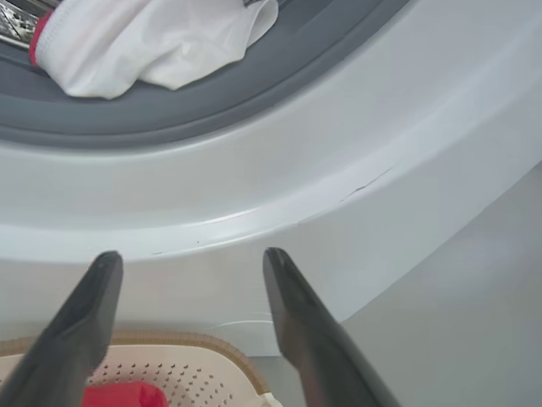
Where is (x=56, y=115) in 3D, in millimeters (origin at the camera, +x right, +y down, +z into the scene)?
(-110, -46, 168)

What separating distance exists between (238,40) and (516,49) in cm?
13.9

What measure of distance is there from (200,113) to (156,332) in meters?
0.208

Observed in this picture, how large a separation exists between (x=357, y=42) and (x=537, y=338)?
0.790m

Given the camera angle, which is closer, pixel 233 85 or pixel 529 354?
pixel 233 85

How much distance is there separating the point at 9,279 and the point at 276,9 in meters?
0.238

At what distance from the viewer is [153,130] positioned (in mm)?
185

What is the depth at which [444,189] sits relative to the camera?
254 millimetres

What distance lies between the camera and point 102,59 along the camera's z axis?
17.9cm

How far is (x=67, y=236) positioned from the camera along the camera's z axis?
8.47 inches

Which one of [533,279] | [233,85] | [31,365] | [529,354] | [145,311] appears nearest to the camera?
[31,365]

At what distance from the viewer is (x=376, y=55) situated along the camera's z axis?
0.188 meters

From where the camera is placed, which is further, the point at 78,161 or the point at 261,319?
the point at 261,319

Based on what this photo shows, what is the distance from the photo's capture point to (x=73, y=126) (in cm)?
17.3

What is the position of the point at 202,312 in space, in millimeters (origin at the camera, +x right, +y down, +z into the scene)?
(-61, 100, 312)

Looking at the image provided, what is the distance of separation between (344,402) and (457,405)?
0.611m

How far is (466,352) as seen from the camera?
631 millimetres

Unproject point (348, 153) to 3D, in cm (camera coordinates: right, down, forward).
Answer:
(4.5, -3.0, 22.7)

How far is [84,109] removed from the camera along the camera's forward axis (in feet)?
0.570

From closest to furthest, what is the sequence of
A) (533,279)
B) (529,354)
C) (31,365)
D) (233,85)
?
(31,365) < (233,85) < (529,354) < (533,279)

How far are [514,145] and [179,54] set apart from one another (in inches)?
8.03

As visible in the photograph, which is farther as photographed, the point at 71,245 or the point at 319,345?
the point at 71,245

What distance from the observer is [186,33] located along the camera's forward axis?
0.666ft
